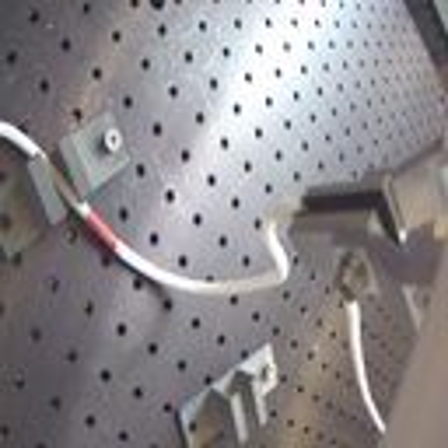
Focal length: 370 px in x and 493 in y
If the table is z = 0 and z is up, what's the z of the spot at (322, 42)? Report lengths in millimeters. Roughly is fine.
0 millimetres.
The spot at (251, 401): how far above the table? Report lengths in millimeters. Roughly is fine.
23 millimetres.
